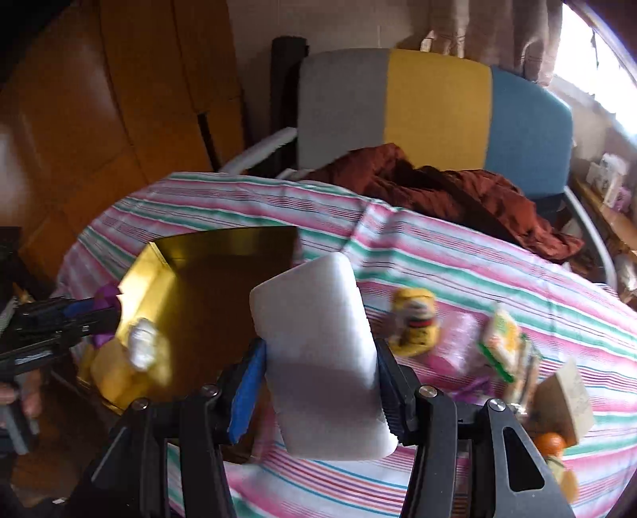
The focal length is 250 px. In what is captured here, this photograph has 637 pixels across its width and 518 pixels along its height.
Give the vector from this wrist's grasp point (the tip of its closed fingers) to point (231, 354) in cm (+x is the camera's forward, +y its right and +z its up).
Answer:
(12.9, -9.9, -4.8)

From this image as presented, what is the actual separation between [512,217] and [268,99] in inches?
51.49

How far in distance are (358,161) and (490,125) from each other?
0.548 meters

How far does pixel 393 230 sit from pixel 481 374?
251 millimetres

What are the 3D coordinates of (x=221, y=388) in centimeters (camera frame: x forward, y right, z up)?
(7.7, -3.4, -3.9)

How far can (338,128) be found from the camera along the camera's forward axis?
82.7 cm

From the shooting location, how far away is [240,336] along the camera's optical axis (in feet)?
0.896

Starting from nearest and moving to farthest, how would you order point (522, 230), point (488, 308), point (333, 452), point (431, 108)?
point (333, 452) < point (488, 308) < point (522, 230) < point (431, 108)

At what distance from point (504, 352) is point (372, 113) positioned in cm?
87.2

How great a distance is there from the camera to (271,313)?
12.1cm

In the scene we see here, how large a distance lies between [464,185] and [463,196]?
0.104ft

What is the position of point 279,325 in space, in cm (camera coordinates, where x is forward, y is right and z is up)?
(11.7, -1.8, -2.2)

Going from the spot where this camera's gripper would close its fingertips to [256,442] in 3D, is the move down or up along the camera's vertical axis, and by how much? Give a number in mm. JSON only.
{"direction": "down", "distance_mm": 86}

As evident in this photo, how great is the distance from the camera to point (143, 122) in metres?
0.662

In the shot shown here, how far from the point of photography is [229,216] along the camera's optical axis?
44.8 cm

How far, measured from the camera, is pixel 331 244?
1.175 ft

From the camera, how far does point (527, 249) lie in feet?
1.124

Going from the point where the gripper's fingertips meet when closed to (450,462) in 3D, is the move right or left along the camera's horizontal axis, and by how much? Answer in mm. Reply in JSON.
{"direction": "right", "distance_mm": 32}

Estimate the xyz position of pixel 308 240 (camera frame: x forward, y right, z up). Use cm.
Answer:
(36.9, -1.3, 6.0)

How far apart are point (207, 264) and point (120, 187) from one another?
2.553 ft

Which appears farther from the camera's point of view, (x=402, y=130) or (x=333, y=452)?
(x=402, y=130)

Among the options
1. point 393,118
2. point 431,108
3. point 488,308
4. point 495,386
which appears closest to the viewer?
point 495,386

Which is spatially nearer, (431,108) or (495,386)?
(495,386)

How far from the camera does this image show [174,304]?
317 mm

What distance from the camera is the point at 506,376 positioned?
0.569 feet

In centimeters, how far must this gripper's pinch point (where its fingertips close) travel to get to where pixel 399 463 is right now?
15.4

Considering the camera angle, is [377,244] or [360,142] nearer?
[377,244]
